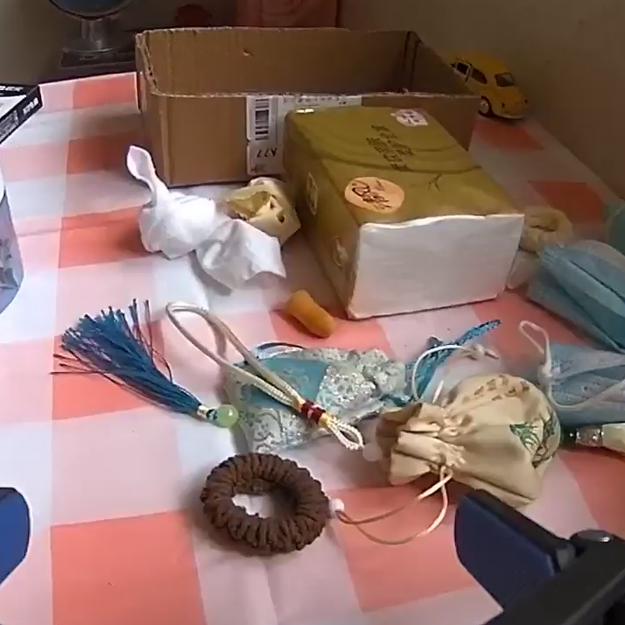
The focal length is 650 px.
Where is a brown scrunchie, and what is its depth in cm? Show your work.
Location: (252, 473)
Edges: (209, 474), (321, 531)
Size in the image = sqrt((321 - 209)**2 + (531 - 474)**2) = 126 px
True size ~ 4.8 cm
Depth = focal length * true size / size in the image = 650 * 4.8 / 126 = 24.8 cm
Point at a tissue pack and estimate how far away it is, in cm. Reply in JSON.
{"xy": [408, 228], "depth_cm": 30.0}
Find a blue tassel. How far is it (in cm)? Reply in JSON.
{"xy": [111, 342], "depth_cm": 31.8}
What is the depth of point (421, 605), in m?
0.220
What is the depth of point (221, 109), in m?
0.386
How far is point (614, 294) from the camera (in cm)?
31.1
